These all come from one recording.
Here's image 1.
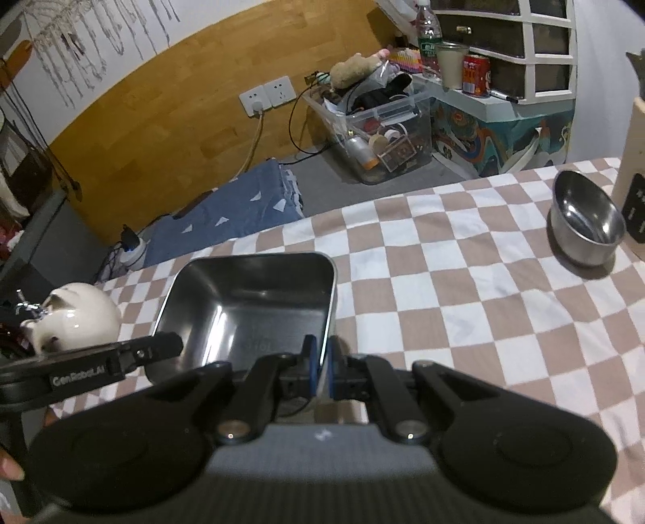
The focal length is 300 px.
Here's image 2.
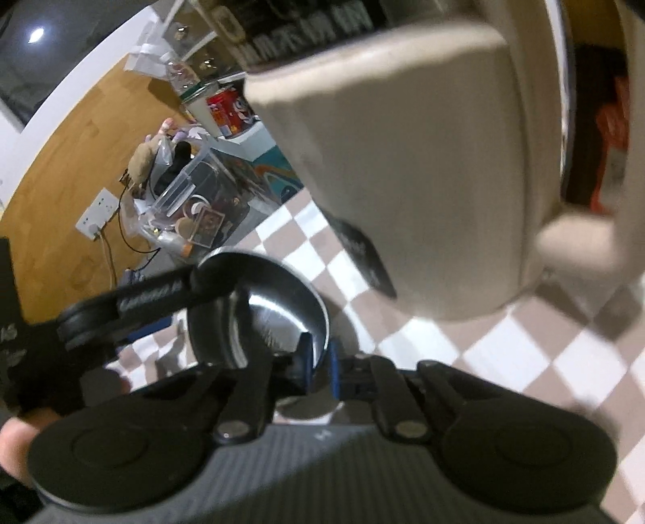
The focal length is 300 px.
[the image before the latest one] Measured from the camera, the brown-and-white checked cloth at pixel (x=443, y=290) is twenty-five centimetres away.
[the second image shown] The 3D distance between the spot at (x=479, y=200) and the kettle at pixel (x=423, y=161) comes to three centimetres.
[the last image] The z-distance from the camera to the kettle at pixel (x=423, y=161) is nine centimetres.
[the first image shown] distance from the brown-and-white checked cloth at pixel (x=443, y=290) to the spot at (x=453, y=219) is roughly nine centimetres
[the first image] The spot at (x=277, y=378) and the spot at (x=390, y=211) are twenty-seven centimetres apart.
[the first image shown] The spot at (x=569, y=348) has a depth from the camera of seventeen centimetres.
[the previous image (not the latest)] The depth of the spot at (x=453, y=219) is twenty-nine centimetres.
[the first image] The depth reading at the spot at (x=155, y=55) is sixty-three centimetres.
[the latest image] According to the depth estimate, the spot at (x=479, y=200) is ten centimetres from the camera.
